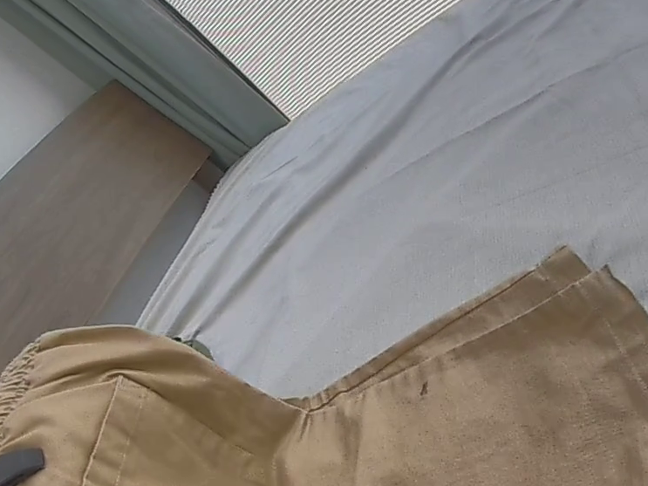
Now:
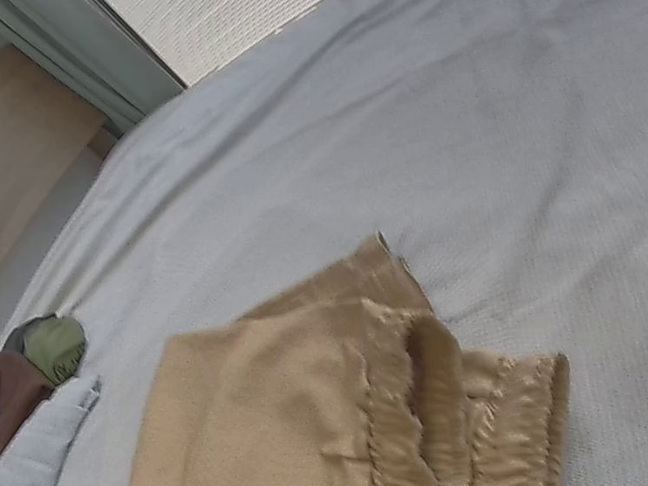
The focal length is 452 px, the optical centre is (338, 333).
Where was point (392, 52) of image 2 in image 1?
[525, 66]
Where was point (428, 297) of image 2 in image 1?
[643, 306]
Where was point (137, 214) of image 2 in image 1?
[259, 239]
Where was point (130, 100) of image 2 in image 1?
[235, 133]
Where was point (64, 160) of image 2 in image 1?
[173, 192]
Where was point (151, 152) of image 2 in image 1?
[263, 180]
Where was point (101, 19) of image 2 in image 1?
[204, 54]
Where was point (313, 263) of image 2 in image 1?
[488, 277]
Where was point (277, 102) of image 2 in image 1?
[403, 123]
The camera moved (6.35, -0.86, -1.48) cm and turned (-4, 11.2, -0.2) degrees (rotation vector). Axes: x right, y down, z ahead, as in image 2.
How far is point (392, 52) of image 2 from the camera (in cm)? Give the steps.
Same point in image 1: (525, 66)
Lens distortion: too large to triangulate
Estimated depth ~ 47.6 cm
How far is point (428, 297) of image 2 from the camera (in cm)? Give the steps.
Same point in image 1: (643, 306)
Lens distortion: too large to triangulate
Estimated depth ~ 25.3 cm
